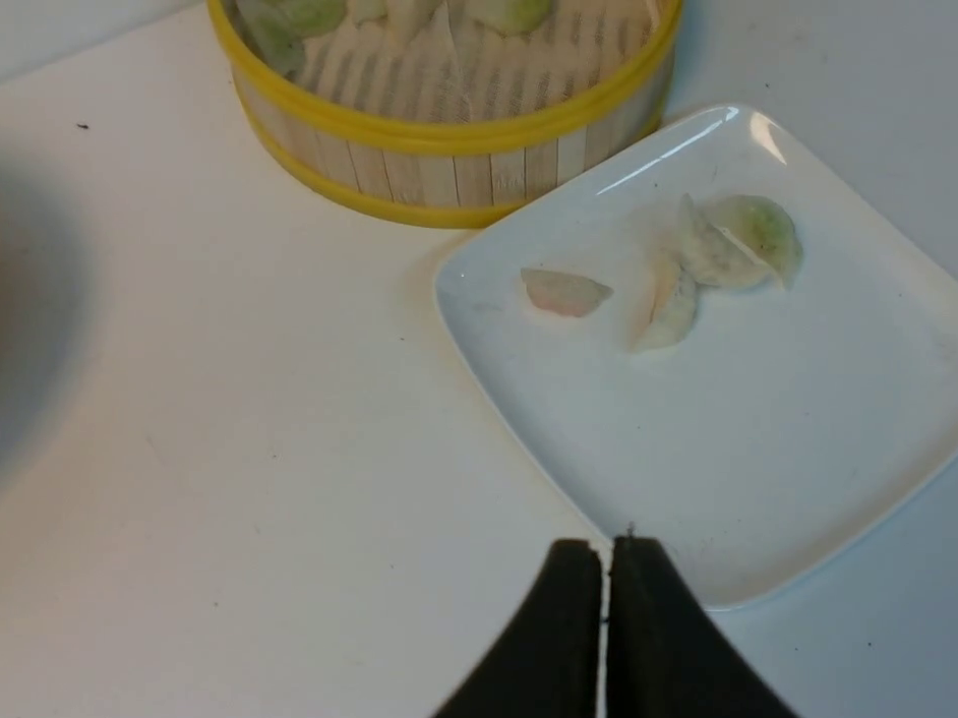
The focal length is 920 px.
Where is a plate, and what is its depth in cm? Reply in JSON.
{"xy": [739, 443], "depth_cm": 45.4}
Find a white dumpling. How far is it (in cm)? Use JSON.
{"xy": [721, 265], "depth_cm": 50.1}
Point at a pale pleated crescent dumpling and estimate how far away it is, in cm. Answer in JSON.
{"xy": [753, 217], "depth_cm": 51.1}
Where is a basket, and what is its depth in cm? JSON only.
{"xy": [423, 174], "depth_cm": 47.5}
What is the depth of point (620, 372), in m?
0.470
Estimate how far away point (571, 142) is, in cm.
48.7
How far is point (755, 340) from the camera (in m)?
0.484
